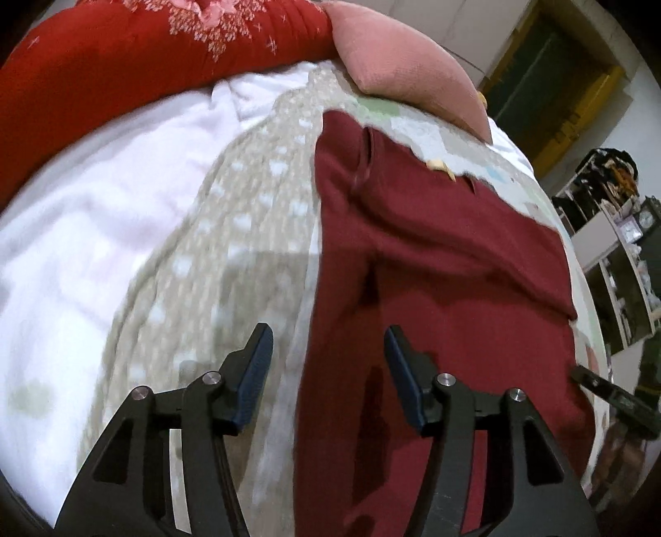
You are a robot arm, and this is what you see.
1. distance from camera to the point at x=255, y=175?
around 0.185 m
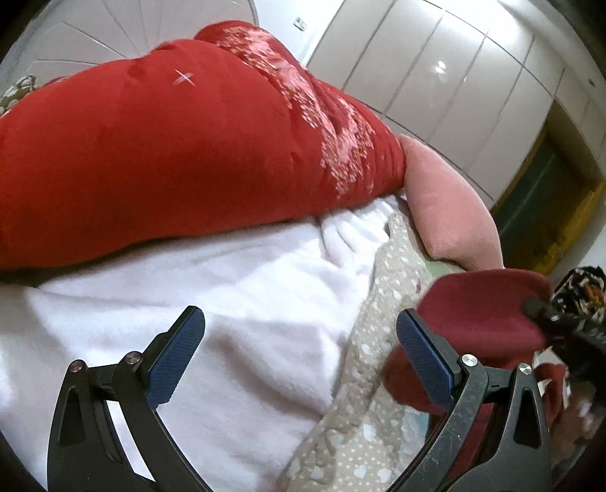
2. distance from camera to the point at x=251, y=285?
around 0.219 m
